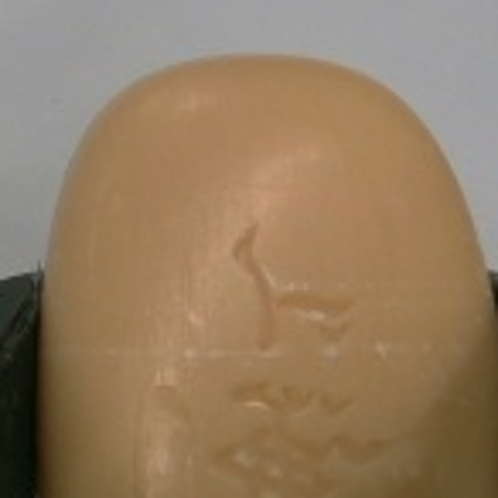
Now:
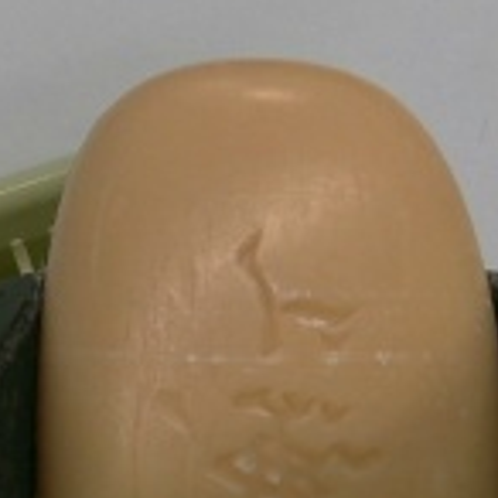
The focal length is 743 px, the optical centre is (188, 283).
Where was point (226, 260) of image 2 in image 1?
moved
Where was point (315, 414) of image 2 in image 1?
moved
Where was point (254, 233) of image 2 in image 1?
moved
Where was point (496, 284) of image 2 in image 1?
on the gripper
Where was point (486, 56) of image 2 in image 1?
out of view
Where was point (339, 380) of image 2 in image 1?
moved
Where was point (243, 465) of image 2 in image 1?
moved
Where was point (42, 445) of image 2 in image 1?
on the gripper
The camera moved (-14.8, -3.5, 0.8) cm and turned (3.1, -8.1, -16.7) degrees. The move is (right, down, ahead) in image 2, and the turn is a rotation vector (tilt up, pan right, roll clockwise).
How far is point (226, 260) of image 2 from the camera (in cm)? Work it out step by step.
Same point in image 1: it moved, so can't triangulate
Estimated depth ≈ 8.0 cm
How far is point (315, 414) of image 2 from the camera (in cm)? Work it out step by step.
Same point in image 1: it moved, so can't triangulate
Estimated depth ≈ 7.5 cm
